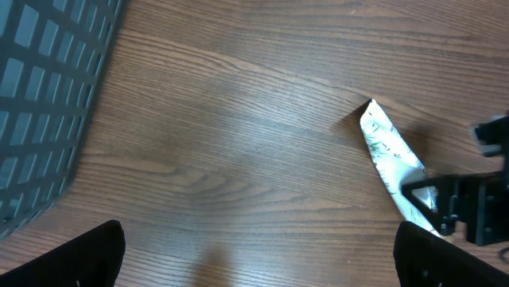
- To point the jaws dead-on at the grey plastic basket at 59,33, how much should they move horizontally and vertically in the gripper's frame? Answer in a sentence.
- In gripper coordinates, pointing the fingers straight at the grey plastic basket at 59,33 calls for a shift of 154 mm to the left and 62 mm up.
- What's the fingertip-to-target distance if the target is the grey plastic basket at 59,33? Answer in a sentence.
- The grey plastic basket at 59,33 lies roughly 223 mm from the fingertips.
